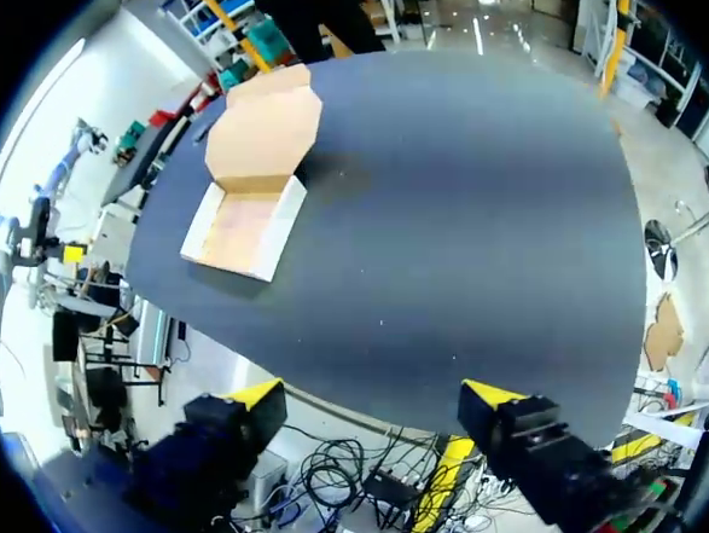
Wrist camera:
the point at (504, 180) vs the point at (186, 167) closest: point at (504, 180)
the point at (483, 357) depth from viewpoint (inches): 9
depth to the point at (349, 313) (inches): 11
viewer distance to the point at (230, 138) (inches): 14
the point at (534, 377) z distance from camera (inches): 8
